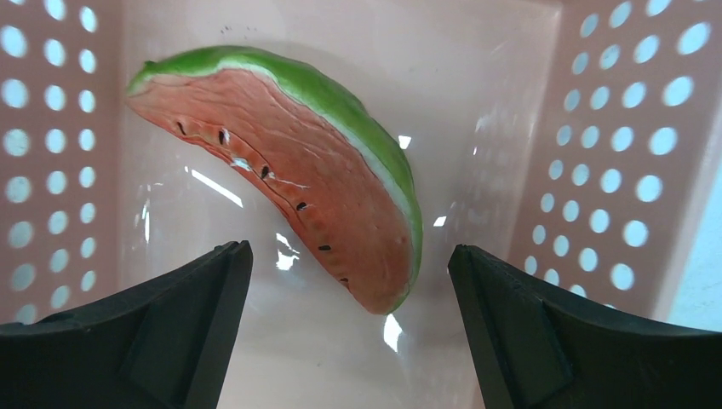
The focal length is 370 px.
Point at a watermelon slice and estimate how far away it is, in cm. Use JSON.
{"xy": [244, 101], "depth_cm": 13.2}
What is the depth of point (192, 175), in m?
0.170
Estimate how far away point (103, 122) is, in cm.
14.9
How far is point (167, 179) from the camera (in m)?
0.170
